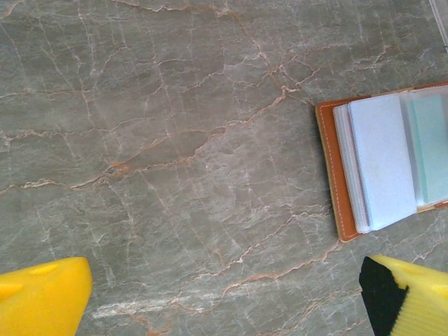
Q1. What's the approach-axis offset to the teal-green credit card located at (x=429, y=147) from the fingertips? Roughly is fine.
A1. ~142 mm.

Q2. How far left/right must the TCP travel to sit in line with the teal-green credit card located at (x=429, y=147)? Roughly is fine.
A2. Right: 168 mm.

